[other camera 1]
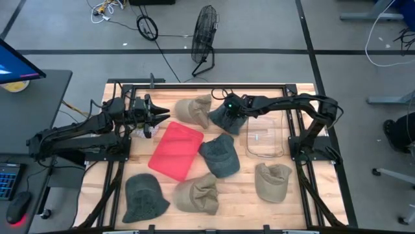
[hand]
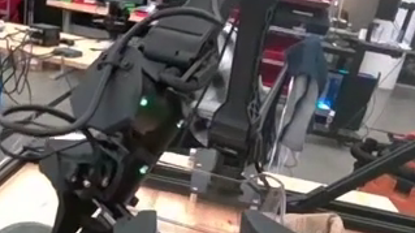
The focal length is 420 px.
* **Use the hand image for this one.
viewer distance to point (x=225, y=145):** 707 mm
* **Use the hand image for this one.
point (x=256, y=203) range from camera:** 722 mm
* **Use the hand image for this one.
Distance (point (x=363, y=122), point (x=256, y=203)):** 3609 mm
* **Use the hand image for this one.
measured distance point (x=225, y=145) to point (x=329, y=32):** 3921 mm
